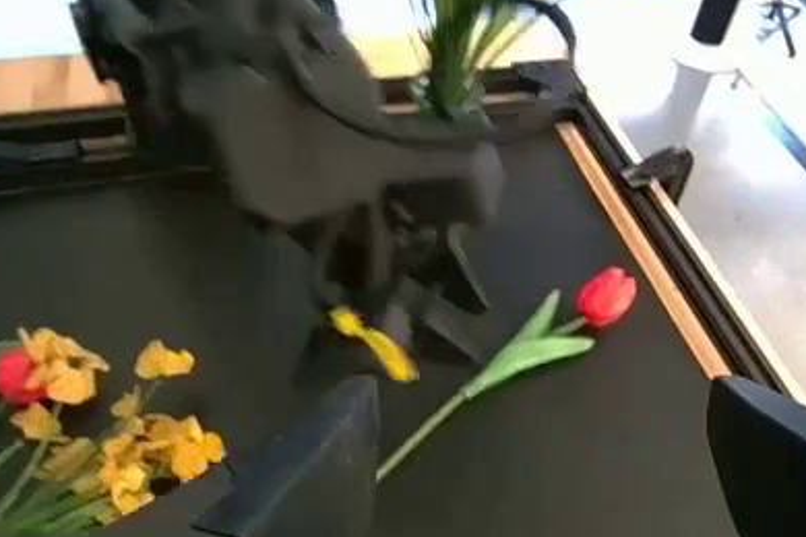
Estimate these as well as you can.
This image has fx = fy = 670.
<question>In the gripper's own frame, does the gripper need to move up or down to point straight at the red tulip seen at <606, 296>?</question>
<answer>Down.</answer>
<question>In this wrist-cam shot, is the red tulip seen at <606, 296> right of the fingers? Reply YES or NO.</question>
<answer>YES.</answer>
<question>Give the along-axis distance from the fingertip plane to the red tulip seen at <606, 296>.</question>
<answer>Around 0.366 meters.</answer>
